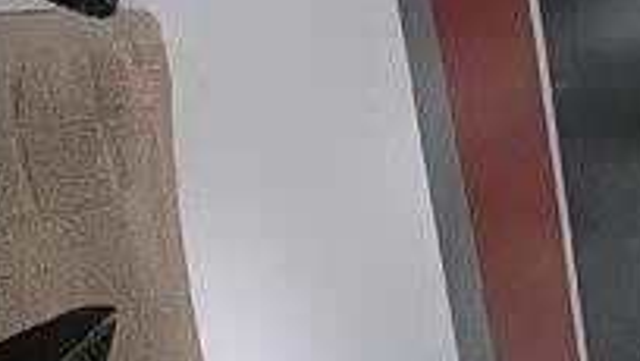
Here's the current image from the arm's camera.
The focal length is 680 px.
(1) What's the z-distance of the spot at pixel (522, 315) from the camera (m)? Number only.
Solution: 2.656
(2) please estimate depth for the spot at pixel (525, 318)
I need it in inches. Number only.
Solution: 105.3
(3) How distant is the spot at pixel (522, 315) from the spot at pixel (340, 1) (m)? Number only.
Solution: 2.478
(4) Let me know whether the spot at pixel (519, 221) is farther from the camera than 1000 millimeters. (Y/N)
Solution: Y
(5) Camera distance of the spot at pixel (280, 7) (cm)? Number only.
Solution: 35.9
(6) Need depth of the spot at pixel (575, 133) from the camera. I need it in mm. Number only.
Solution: 3232
